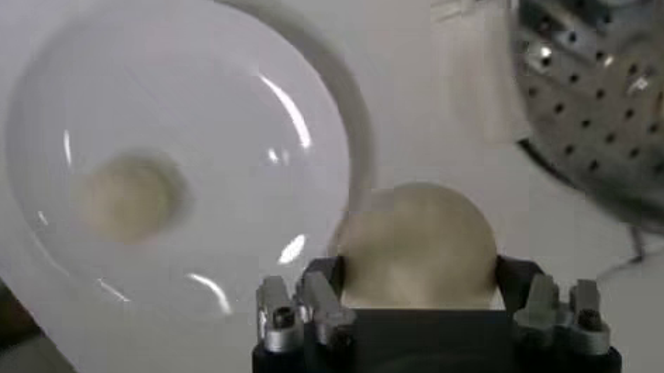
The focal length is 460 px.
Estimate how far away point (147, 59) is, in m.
0.429
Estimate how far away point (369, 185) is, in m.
0.489
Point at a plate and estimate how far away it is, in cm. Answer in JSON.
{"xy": [166, 78], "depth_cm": 43.6}
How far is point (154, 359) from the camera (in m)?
0.513
